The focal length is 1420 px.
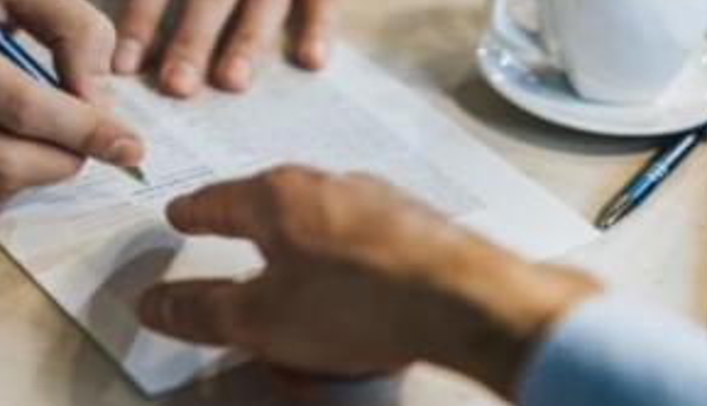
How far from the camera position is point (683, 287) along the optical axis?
29.7 inches

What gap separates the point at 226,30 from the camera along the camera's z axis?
92 cm

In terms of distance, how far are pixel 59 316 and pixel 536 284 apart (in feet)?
0.80

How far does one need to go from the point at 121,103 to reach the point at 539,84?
0.84ft

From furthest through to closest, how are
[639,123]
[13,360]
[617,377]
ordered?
1. [639,123]
2. [13,360]
3. [617,377]

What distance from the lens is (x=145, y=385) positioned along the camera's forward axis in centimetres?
65

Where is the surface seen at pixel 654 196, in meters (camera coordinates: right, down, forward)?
(0.17, 0.00, 0.82)

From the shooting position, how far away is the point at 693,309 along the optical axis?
0.74m

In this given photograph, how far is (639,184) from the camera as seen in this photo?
814mm

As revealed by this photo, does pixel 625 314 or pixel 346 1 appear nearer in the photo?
pixel 625 314

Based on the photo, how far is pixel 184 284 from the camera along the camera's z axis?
2.16ft

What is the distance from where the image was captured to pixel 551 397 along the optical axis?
0.56 meters

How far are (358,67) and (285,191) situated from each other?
0.27 meters

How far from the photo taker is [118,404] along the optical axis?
2.12ft

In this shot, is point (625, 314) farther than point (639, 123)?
No

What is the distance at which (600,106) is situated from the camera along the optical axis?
0.87 metres

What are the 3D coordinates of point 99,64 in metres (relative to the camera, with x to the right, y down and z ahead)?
(-0.14, -0.08, 0.79)

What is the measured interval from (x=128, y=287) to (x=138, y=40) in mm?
230

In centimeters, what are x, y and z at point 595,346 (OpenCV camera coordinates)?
(10, 6, 56)

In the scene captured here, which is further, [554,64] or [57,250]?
[554,64]

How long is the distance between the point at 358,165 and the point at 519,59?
154 millimetres

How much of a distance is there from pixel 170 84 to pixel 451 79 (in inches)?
7.0

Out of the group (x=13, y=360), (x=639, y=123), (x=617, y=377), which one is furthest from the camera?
(x=639, y=123)
